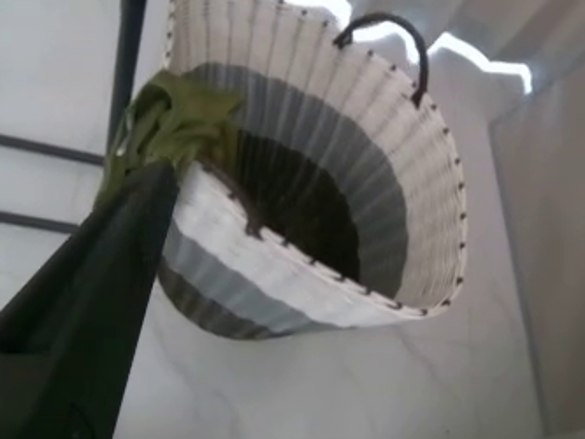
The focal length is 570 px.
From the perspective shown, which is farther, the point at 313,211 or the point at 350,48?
the point at 313,211

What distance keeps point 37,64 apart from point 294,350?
734 mm

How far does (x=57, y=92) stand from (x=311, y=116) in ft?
1.700

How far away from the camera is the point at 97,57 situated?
116.6 centimetres

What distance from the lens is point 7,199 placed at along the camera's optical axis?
99.4 centimetres

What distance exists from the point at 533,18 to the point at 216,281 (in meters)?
1.106

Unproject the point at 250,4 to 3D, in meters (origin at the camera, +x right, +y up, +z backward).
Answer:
(-0.059, 0.304, -0.790)

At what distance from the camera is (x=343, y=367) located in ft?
3.462

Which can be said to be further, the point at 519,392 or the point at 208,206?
the point at 519,392

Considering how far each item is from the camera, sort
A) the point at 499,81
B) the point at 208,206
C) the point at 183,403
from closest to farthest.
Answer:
1. the point at 208,206
2. the point at 183,403
3. the point at 499,81

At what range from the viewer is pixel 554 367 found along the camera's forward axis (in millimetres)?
1139

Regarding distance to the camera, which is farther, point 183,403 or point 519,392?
point 519,392

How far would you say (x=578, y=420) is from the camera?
1.067 metres

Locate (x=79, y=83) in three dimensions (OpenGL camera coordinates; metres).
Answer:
(-0.412, 0.267, -1.129)

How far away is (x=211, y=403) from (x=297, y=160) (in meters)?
0.435

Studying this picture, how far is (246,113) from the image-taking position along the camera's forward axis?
968 mm

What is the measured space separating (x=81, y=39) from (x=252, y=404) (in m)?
0.793

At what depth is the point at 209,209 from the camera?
25.33 inches

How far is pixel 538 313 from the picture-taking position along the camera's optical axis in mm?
1198

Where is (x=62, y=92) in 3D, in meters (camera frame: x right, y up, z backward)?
(-0.438, 0.245, -1.110)

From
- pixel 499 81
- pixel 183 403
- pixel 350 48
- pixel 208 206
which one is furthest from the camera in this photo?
pixel 499 81

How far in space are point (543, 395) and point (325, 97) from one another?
78.0 centimetres

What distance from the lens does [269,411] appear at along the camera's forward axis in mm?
984
